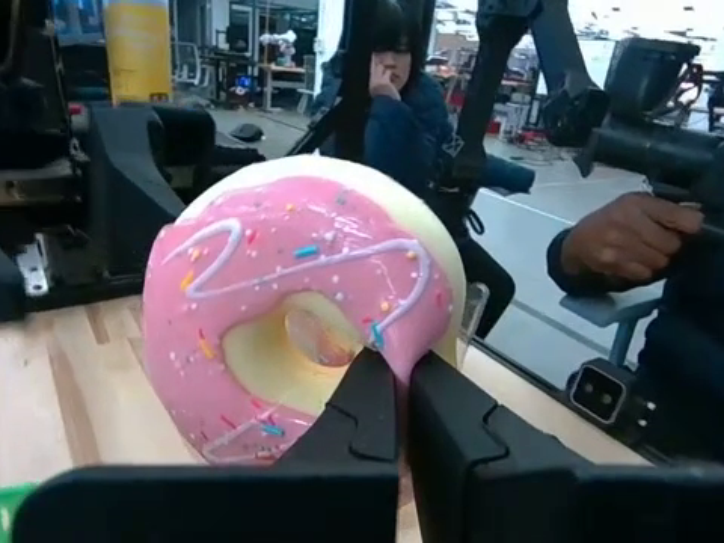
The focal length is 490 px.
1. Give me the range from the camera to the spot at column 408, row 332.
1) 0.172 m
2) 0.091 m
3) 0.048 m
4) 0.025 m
2) 0.091 m
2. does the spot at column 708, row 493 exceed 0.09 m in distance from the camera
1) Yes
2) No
2) No
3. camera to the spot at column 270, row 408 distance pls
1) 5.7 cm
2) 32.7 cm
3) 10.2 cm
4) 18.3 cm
3) 10.2 cm
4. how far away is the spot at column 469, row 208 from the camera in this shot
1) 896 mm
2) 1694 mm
1) 896 mm
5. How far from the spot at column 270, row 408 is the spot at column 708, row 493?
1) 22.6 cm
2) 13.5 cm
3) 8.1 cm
3) 8.1 cm
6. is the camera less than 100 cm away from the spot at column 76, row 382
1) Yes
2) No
1) Yes
